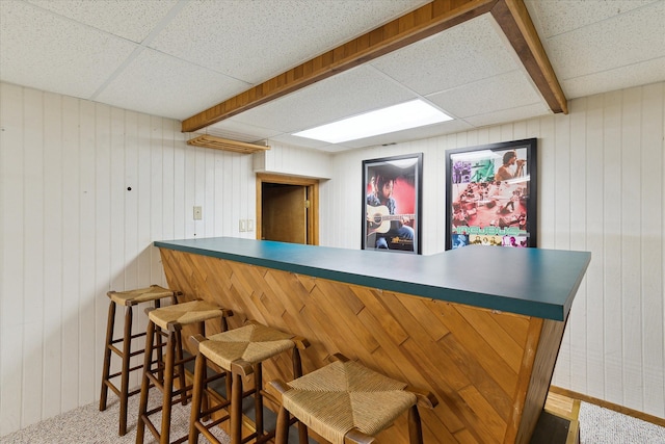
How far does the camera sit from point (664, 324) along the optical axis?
6.55 ft

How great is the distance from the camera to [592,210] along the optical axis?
2.25 m

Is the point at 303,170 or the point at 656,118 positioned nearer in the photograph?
the point at 656,118

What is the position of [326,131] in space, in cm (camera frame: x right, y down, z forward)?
(-5, -82, 294)

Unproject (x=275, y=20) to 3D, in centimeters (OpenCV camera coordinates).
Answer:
(-23, -83, 133)

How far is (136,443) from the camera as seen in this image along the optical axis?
1821 mm

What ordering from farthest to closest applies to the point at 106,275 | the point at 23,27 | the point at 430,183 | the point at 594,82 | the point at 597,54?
1. the point at 430,183
2. the point at 106,275
3. the point at 594,82
4. the point at 597,54
5. the point at 23,27

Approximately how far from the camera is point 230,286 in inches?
77.2

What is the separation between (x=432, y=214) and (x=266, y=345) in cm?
217

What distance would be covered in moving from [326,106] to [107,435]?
8.16 feet

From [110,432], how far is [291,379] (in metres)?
1.29

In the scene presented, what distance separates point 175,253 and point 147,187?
60cm

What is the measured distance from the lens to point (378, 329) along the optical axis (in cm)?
120

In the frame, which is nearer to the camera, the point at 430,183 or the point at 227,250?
the point at 227,250

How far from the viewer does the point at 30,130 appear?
6.71 ft

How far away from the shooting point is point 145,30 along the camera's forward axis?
4.59ft

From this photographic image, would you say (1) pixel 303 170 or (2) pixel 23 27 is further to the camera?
(1) pixel 303 170

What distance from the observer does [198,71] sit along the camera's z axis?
1.79 meters

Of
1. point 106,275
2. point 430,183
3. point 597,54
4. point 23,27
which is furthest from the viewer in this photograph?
point 430,183

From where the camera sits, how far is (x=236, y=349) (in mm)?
1399

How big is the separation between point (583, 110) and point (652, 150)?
1.56 feet

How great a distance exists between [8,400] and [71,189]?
4.42ft

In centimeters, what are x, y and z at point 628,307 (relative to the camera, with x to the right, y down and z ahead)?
(194, 56, 212)
